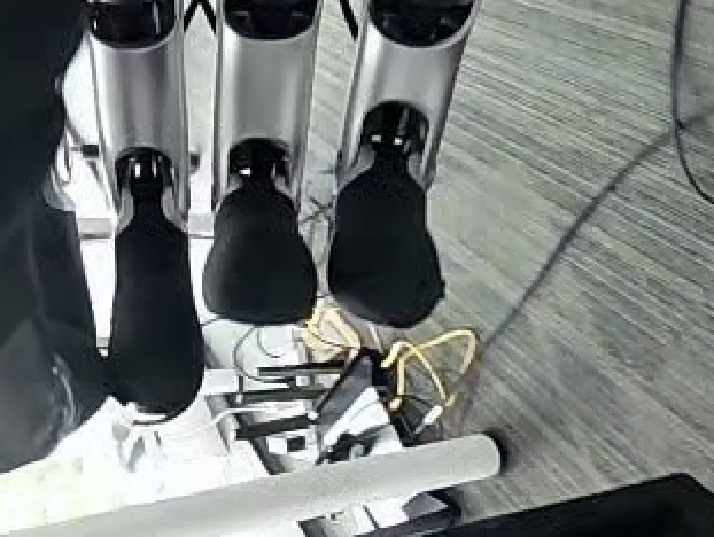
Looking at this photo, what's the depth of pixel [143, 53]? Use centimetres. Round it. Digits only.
11
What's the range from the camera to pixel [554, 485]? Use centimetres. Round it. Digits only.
93
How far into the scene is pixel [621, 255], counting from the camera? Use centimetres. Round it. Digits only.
86
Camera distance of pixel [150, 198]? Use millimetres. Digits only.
133
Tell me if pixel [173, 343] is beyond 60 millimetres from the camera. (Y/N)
Y
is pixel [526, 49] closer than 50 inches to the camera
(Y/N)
Y
